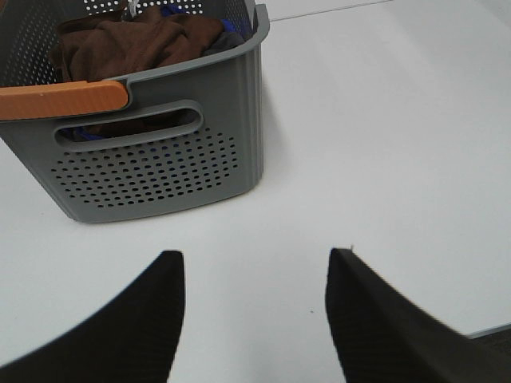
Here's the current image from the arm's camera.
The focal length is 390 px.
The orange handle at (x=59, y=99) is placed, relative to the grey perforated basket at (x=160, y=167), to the left in this shot.
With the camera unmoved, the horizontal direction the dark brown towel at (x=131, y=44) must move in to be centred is right.
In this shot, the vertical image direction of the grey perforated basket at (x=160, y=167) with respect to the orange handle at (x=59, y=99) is down.
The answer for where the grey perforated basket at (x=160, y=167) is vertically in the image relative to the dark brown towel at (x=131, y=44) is down.
